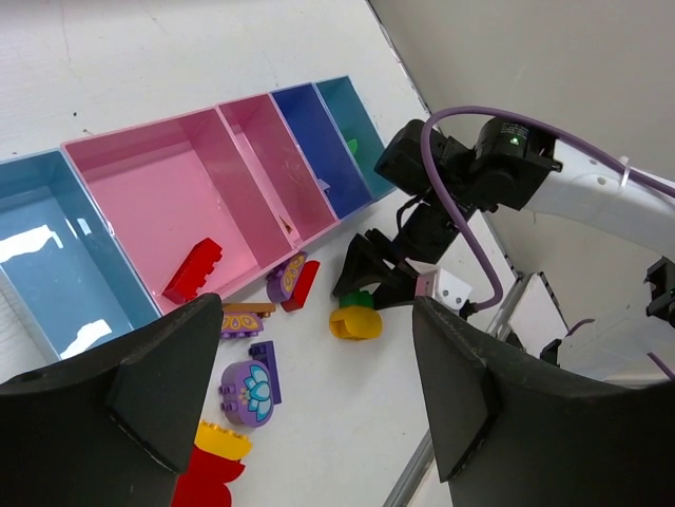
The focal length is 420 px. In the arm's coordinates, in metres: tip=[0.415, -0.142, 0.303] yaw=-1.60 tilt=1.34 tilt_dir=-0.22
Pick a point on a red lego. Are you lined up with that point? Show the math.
Red lego: at (205, 254)
Spot straight below the gripper: (118, 372)
Offset right in the picture ≈ 0.050 m
Offset up in the picture ≈ 0.113 m
Picture right, in the arm's axes = (cos(yaw), sin(yaw)) = (cos(-1.60), sin(-1.60)) = (-0.029, -1.000)
Picture up, in the arm's axes = (-sin(yaw), cos(yaw)) = (1.000, -0.029)
Move = offset right · picture right + offset up · picture up = 0.050 · (-0.029, -1.000) + 0.113 · (1.000, -0.029) = (0.112, -0.053) m
Goal = tip + move = (0.415, -0.142) + (0.112, -0.053) = (0.527, -0.195) m
Distance to move = √(0.112² + (-0.053)²) = 0.124 m
Lined up (within 0.02 m)? 0.124 ≥ 0.02, so no
